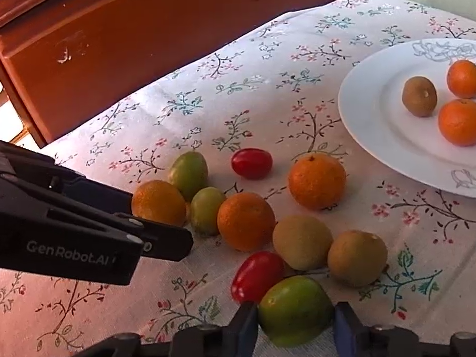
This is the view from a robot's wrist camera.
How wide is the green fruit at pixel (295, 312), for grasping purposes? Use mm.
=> Maybe 27 mm.
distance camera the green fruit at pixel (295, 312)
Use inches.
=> The green fruit at pixel (295, 312) sits about 5.3 in away.
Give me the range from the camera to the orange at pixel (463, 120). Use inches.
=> Estimated at 8.3 in.
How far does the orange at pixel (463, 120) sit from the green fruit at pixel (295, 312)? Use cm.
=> The distance is about 16.2 cm.
